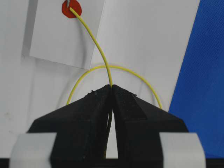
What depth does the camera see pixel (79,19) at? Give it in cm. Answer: 18.4cm
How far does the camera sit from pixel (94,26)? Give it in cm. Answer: 19.1cm
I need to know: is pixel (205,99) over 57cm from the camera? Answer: no
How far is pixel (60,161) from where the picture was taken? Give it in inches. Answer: 2.5in
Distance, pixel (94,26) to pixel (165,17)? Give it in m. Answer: 0.072m
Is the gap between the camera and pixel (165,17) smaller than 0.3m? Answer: yes
